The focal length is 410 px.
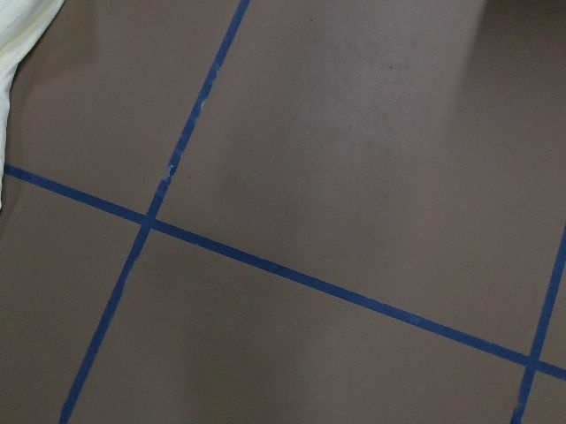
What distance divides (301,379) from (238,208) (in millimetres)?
177

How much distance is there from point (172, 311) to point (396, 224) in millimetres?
238

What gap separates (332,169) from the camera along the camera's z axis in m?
0.419

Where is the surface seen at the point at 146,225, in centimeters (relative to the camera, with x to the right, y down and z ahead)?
(-13.8, 1.5, 40.9)

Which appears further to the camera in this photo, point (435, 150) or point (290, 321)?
point (435, 150)

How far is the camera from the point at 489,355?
1.296 feet

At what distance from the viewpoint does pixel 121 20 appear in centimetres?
44.0

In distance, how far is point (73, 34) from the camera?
0.437m

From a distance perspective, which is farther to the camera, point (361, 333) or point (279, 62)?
point (279, 62)

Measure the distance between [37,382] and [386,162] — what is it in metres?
0.402

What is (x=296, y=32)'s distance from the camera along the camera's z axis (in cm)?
44.1

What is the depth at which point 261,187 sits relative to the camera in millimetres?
416

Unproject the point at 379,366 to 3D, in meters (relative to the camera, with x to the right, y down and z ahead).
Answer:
(0.092, 0.149, 0.393)

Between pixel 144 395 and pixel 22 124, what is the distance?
0.301 metres

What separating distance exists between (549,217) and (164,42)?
440 millimetres

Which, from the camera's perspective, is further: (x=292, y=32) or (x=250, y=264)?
(x=292, y=32)

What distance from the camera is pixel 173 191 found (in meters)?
0.414

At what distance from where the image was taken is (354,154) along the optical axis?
42.2cm

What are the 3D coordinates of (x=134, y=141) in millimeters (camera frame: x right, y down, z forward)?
(-154, -71, 421)

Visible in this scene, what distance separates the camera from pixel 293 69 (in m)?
0.435

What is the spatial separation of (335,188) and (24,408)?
1.197ft
